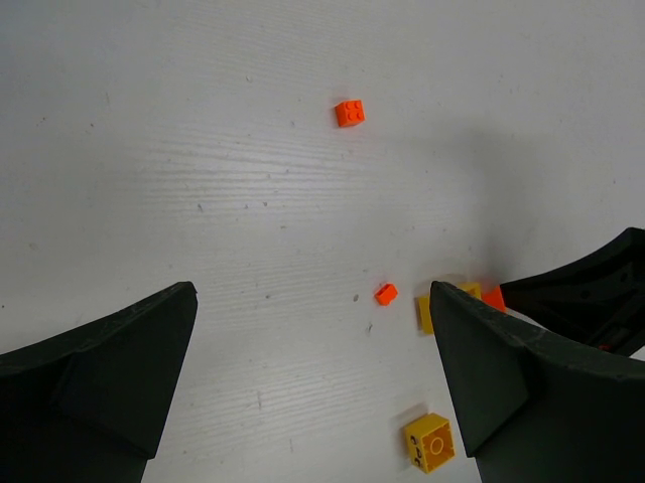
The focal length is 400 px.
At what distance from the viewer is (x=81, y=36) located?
220 mm

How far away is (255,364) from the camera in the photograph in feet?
0.863

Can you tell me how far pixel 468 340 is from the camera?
0.361 ft

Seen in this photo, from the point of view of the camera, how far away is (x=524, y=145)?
1.315ft

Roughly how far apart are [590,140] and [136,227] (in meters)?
0.493

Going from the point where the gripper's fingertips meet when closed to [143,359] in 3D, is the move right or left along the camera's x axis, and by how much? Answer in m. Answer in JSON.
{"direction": "left", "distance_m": 0.045}

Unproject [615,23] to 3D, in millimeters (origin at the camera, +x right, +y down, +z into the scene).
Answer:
(364, -281, 491)

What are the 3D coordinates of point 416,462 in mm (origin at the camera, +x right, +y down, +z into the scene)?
(73, 173, 314)

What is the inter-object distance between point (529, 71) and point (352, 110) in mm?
241

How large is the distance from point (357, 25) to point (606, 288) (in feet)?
0.912

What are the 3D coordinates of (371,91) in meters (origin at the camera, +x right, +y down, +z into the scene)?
(0.037, -0.124, 0.312)

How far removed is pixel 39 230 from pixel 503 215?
0.370m

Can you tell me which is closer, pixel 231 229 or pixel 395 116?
pixel 231 229

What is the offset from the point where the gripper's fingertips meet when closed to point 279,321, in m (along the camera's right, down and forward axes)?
(-0.026, 0.035, 0.122)

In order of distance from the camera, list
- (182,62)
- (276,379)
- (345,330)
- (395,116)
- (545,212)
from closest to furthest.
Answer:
(182,62), (276,379), (345,330), (395,116), (545,212)

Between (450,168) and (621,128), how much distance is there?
0.307 m

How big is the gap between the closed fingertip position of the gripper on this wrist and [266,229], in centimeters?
12.7

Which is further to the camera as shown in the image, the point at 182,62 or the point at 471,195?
the point at 471,195

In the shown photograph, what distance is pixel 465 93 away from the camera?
0.362 metres

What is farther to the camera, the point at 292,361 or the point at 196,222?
the point at 292,361

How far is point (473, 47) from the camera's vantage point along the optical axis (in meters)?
0.369

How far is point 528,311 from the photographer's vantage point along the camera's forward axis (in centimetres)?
34.8

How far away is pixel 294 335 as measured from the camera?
0.908ft

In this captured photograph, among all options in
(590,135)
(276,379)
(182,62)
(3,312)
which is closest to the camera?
(3,312)

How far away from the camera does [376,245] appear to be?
311 millimetres

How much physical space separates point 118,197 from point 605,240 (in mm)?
516

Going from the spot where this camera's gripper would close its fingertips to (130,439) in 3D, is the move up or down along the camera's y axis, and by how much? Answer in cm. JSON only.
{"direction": "down", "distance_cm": 3.4}
